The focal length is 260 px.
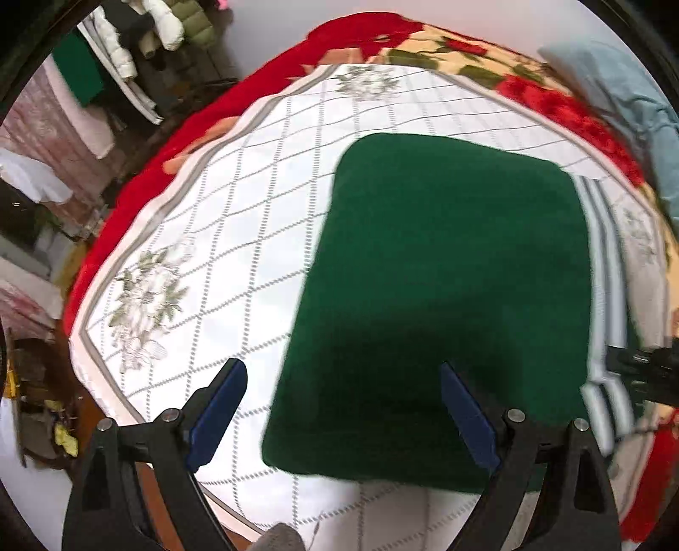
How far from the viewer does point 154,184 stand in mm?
299

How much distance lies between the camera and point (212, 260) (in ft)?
0.805

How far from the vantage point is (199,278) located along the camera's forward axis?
9.43 inches

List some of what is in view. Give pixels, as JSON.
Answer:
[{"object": "red floral blanket", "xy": [424, 38]}, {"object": "light blue cloth", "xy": [627, 98]}, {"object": "dark green garment", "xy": [446, 288]}]

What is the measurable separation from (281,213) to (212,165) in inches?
6.09

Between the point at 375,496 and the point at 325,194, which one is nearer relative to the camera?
the point at 375,496

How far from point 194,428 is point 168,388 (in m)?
0.181

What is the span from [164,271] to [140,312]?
0.056 meters

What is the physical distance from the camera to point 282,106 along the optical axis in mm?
345

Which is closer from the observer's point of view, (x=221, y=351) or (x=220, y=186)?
(x=221, y=351)

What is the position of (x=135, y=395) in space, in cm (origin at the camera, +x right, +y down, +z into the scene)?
(-20.7, 11.2, 18.6)

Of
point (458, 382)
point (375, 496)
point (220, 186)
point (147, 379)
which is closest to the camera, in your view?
point (458, 382)

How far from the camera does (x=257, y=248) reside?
0.793ft

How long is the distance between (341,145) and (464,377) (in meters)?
0.307

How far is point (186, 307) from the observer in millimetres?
229

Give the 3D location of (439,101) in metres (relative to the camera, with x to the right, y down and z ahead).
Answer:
(0.180, -0.326, 0.335)

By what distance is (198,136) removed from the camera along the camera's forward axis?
34.2 centimetres

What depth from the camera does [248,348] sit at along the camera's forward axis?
205 millimetres
